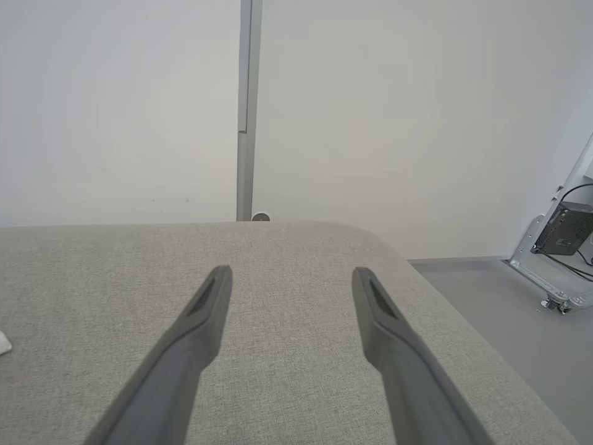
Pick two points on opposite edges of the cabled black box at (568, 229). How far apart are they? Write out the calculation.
Actual span ~ 23.9 cm
Opposite edges: (551, 254), (586, 204)
Apparent span = sqrt((586 - 551)**2 + (254 - 204)**2) = 61 px
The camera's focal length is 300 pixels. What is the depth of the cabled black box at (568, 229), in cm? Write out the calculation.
Depth = focal length * actual span / apparent span = 300 * 23.9 / 61 = 117.5 cm
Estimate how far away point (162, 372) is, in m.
0.066
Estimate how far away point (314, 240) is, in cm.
42.6
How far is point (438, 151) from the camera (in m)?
0.762
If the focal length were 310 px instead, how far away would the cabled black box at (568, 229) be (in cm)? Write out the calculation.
Depth = focal length * actual span / apparent span = 310 * 23.9 / 61 = 121.5 cm
